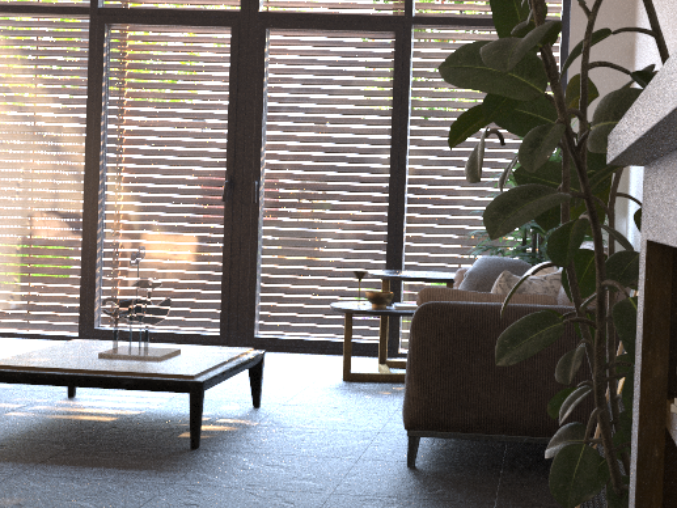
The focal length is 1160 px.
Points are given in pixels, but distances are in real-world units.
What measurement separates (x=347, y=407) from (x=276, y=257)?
2.48 meters

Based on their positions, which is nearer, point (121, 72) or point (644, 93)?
point (644, 93)

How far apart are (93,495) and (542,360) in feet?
5.82

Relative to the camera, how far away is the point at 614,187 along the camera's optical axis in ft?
7.67

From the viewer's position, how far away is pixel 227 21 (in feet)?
27.5

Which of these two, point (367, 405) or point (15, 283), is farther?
point (15, 283)

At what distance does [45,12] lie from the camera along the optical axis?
862 centimetres

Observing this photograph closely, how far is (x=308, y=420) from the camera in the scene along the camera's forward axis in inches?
226

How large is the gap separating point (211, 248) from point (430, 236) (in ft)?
5.23

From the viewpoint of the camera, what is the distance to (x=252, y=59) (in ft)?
27.4

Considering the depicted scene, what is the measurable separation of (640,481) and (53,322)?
7.77 m

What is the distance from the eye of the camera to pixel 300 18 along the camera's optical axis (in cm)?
829

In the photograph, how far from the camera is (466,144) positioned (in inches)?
322

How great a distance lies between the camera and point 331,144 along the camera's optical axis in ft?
27.4

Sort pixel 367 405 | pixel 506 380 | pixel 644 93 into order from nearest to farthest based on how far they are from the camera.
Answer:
pixel 644 93 → pixel 506 380 → pixel 367 405

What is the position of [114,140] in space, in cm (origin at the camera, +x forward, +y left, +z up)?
(863, 162, 83)

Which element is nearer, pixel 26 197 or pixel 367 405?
pixel 367 405

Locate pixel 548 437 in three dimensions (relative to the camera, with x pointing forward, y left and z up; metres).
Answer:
(4.68, -0.85, -0.75)

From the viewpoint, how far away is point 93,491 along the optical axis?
14.1 feet

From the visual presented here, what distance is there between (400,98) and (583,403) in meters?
3.99

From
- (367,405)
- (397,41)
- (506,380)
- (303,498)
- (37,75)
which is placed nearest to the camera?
(303,498)

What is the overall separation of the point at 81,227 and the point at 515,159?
6.89m

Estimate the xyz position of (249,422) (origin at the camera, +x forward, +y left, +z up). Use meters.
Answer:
(5.68, 0.42, -0.81)
